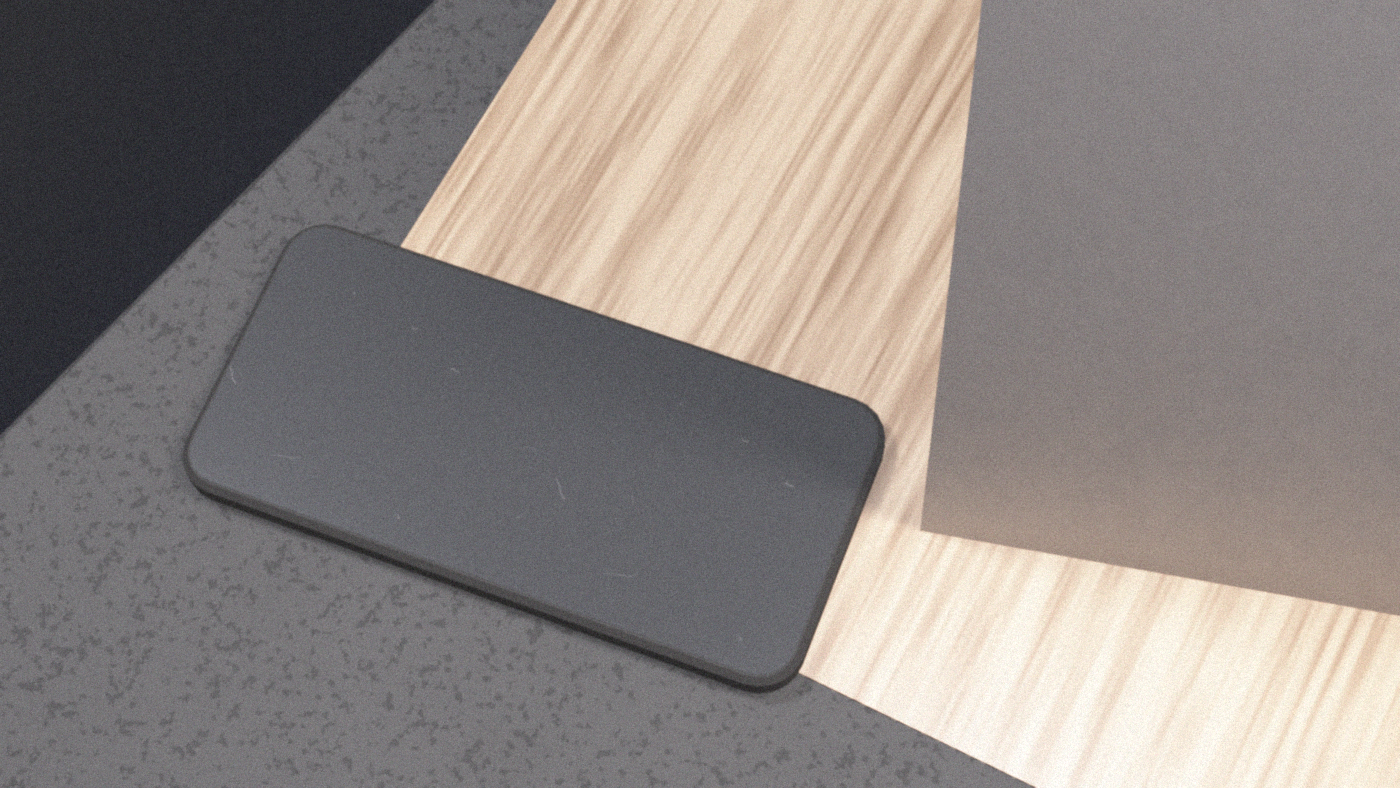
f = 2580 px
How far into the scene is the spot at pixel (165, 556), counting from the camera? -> around 577 mm
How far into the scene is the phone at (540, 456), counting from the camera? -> around 574 mm
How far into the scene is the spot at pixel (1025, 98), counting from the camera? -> around 401 mm
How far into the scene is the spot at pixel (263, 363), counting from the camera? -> around 586 mm
